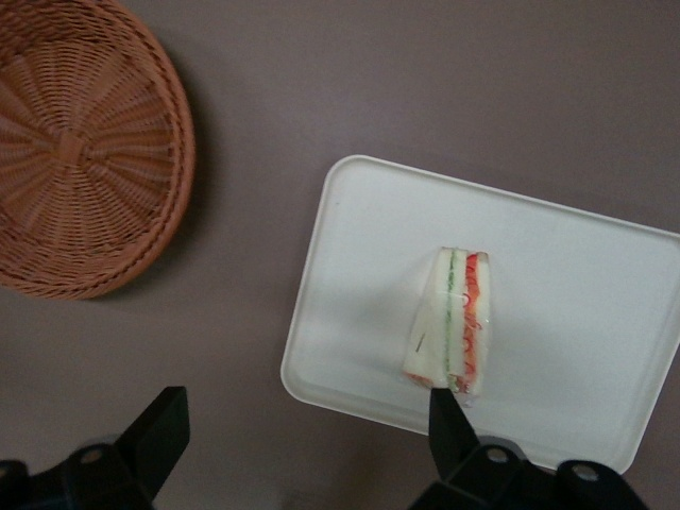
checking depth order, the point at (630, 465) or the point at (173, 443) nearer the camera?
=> the point at (173, 443)
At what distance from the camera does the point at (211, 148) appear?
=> 42.1 centimeters
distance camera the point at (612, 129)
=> 38.9 centimeters
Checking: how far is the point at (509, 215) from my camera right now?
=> 40.7 centimeters
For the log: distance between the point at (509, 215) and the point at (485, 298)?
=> 9.1 centimeters
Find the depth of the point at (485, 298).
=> 37.8 centimeters
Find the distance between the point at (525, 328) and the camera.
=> 42.0 centimeters
